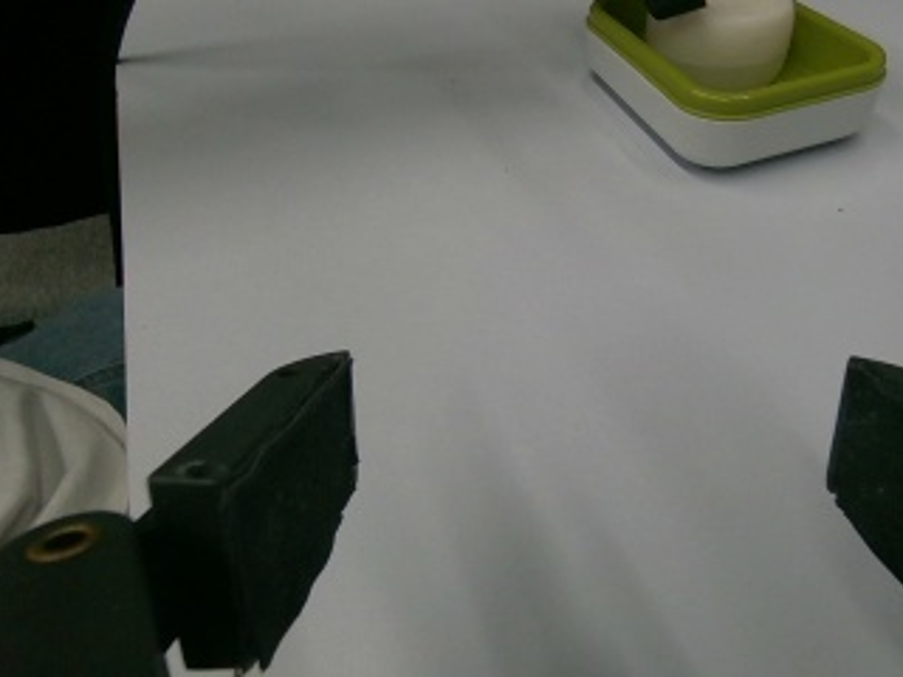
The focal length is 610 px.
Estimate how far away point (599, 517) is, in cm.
16.3
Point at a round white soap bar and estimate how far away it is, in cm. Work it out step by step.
Location: (726, 40)
Opposite edges: (653, 45), (788, 45)
Apparent size = 788 - 653 = 135 px
Physical size ≈ 5.8 cm
Depth = focal length · physical size / apparent size = 610 · 5.8 / 135 = 26.2 cm
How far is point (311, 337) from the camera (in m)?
0.21
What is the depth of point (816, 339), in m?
0.20
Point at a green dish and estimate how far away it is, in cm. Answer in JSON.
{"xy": [856, 63], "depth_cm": 25.8}
